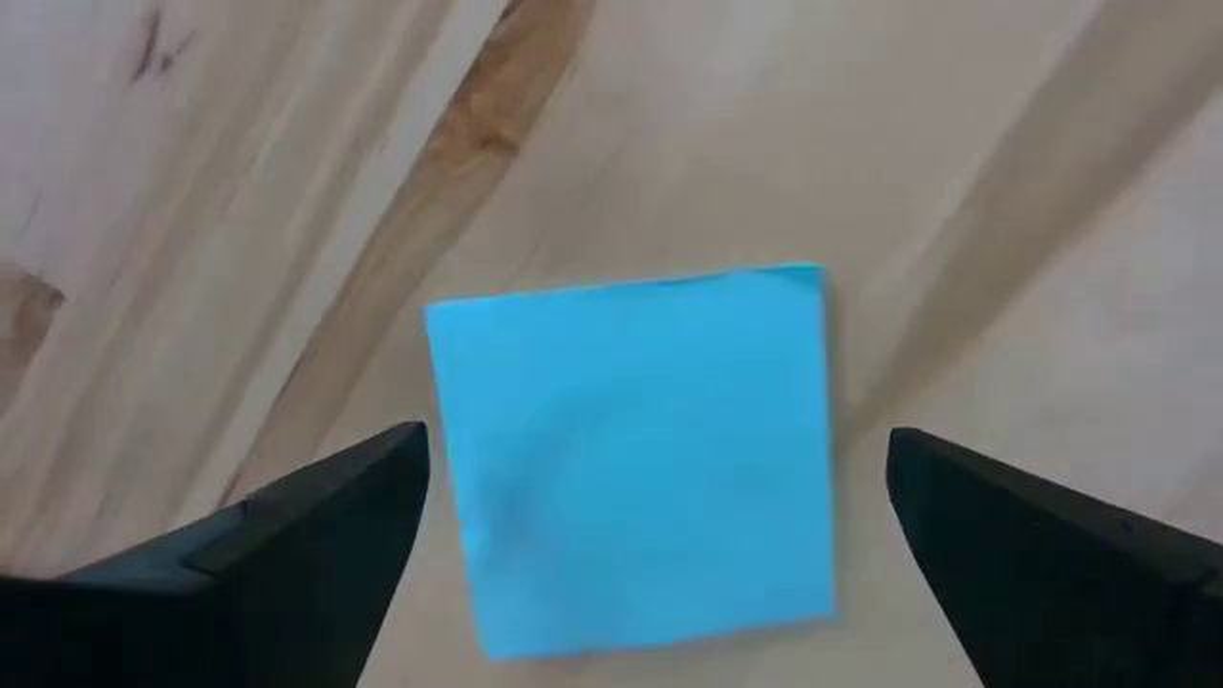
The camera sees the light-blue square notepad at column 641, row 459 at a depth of 12.9cm.
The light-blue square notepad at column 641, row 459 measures 8.0cm across.
